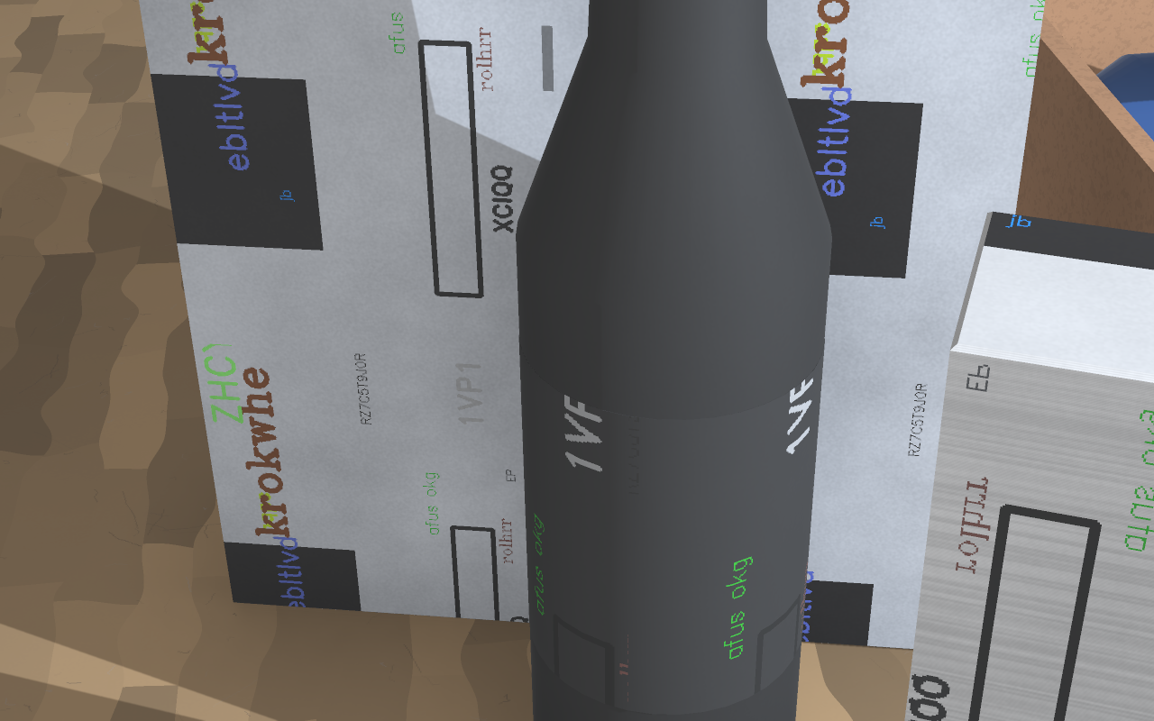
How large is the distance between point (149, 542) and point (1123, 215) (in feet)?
0.86

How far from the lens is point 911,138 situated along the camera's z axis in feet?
1.21

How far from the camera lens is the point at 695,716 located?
1.232 feet

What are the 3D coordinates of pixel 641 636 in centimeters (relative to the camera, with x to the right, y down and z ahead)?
(1.3, 5.5, 36.3)

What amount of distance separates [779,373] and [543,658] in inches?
3.64

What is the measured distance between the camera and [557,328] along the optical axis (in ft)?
1.09

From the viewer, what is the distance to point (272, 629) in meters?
0.46

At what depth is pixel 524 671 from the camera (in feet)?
1.45

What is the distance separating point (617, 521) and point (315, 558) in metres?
0.13

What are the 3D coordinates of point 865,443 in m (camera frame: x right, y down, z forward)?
(0.066, 0.019, 0.414)

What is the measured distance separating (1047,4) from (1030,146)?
213 mm

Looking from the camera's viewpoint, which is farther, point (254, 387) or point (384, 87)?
point (254, 387)

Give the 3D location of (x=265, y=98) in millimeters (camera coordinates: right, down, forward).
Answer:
(-66, -55, 382)

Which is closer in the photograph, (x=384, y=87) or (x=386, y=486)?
(x=384, y=87)

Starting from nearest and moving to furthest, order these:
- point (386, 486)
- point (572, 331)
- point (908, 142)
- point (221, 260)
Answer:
point (572, 331) < point (908, 142) < point (221, 260) < point (386, 486)

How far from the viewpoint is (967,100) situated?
36.4 centimetres

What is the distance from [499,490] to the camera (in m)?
0.43

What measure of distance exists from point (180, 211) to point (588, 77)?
4.79 inches

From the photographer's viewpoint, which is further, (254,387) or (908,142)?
(254,387)

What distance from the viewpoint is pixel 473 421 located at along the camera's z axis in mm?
423

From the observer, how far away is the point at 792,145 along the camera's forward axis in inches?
12.82

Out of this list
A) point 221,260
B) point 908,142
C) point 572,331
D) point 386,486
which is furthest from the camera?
point 386,486

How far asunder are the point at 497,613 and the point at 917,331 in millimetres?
132
